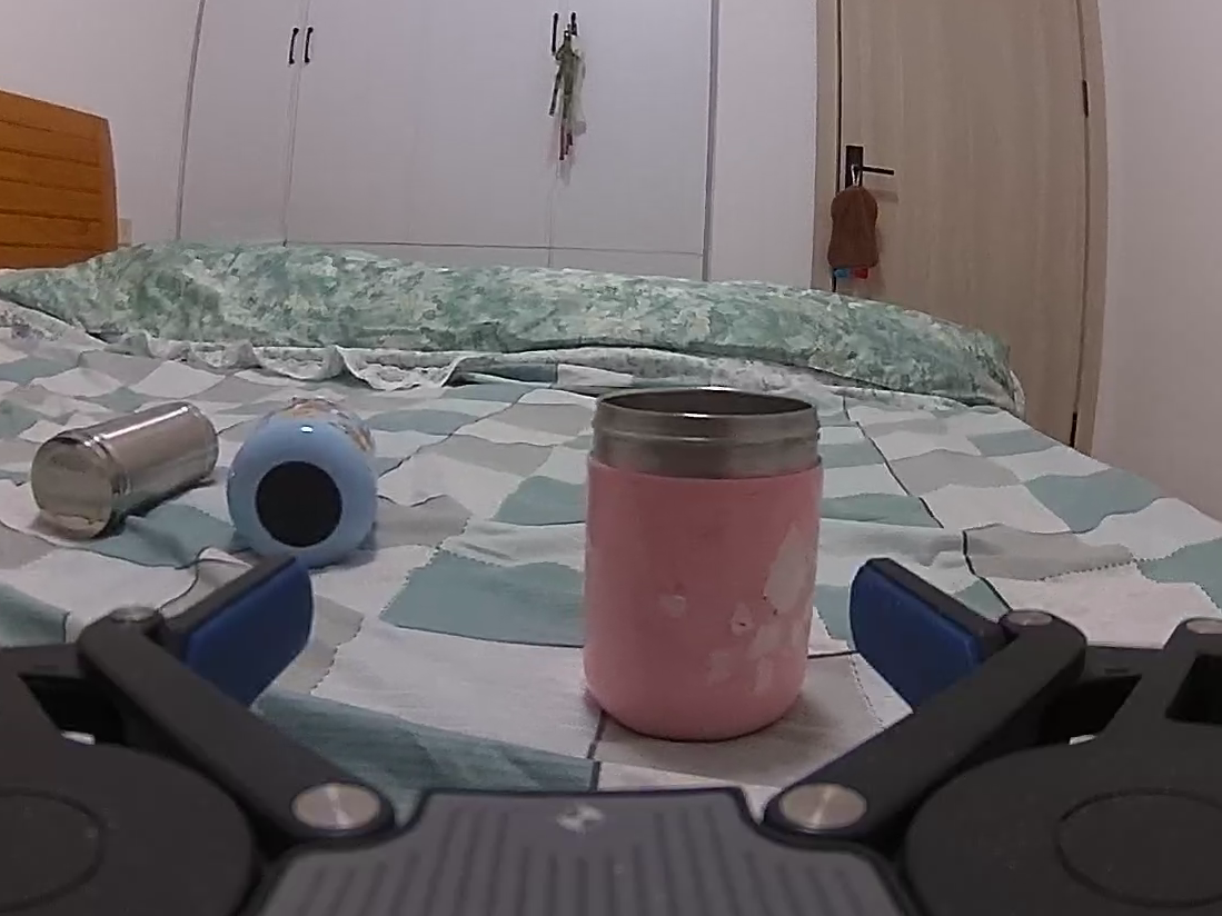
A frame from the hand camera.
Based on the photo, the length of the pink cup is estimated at 119 millimetres.
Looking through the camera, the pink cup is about 251 millimetres away.
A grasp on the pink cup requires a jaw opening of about 77 millimetres.
